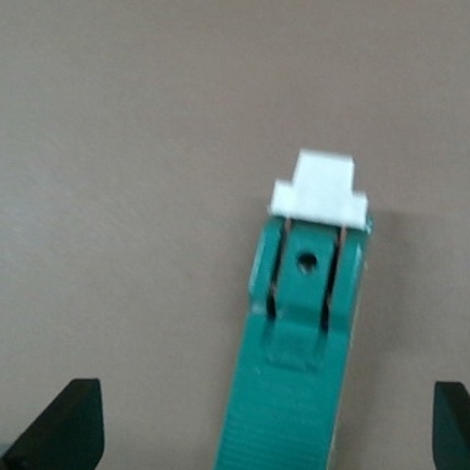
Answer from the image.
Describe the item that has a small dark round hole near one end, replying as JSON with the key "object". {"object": "long teal plastic piece with a white stepped tip"}
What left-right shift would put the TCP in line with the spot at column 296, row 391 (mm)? 7 millimetres to the right
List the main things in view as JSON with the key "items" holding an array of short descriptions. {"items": ["teal plastic piece with a white tip", "two dark gripper fingers", "plain brownish-grey surface"]}
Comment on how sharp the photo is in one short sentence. The photo is somewhat soft and slightly blurry.
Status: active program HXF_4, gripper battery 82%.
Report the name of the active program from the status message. HXF_4
